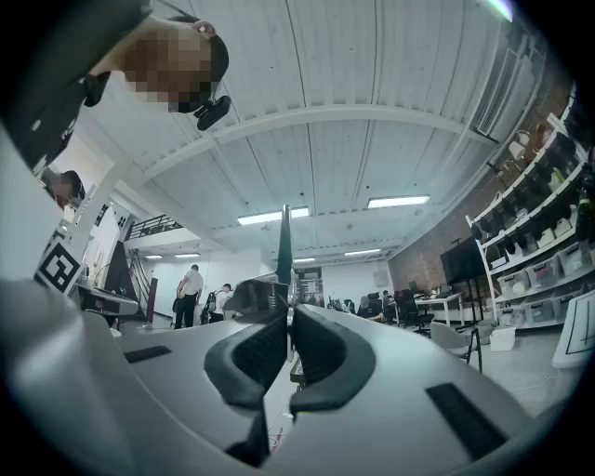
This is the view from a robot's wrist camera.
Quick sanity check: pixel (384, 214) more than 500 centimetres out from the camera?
No

